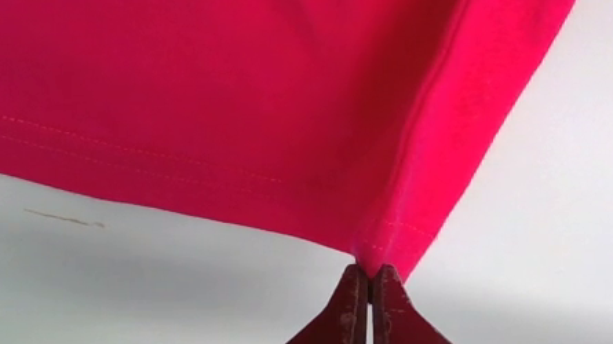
Question: Would the hand remain short of the red cloth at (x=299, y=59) following a 5 centimeters forward move along its axis?
Answer: Yes

Question: For alignment with the red cloth, would you move the gripper left or right? Use a full sentence.
Answer: For alignment with the red cloth, the direction of travel is left.

